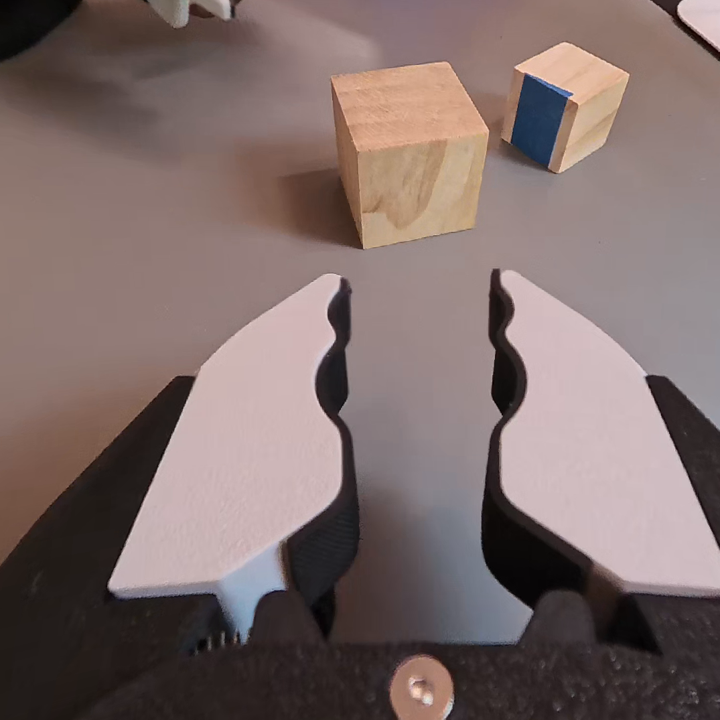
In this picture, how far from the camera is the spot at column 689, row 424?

7.9 centimeters, roughly.

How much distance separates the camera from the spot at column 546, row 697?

Approximately 5.0 centimeters.

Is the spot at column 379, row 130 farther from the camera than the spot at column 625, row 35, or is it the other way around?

The spot at column 625, row 35 is the more distant one.

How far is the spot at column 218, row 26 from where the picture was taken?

33.3 centimeters or so.

